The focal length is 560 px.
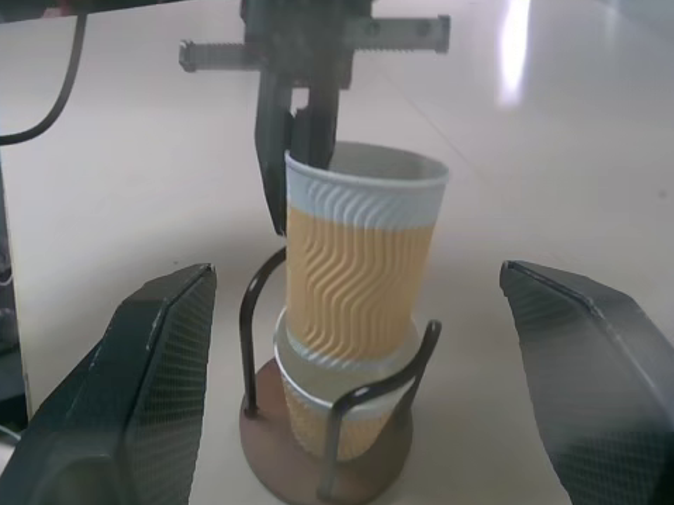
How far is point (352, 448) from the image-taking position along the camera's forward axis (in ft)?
0.990

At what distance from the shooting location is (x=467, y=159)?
525mm

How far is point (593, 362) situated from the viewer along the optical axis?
7.5 cm

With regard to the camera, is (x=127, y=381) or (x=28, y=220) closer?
(x=127, y=381)

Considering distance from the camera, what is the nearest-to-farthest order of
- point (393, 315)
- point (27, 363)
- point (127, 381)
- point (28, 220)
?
1. point (127, 381)
2. point (393, 315)
3. point (27, 363)
4. point (28, 220)

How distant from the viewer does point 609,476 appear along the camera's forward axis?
0.236ft

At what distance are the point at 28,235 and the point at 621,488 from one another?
17.40 inches

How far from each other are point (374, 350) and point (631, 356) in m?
0.179

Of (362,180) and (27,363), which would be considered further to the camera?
(27,363)

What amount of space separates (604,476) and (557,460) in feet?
0.037

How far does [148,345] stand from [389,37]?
171 millimetres

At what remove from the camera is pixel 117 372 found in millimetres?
66

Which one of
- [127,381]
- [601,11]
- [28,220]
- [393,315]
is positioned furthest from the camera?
[601,11]

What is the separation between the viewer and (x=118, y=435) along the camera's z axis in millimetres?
59

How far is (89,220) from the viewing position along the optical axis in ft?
1.417

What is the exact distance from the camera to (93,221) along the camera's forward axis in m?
0.431

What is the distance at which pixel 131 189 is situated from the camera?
0.457 metres

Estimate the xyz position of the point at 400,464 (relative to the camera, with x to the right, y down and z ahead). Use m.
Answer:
(0.036, 0.121, 0.324)

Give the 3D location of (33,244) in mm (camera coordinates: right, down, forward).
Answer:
(-232, -6, 411)

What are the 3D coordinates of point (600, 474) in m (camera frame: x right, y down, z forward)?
(0.034, 0.029, 0.074)

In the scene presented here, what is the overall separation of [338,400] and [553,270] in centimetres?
16.5

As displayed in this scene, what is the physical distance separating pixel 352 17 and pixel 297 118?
0.154 ft
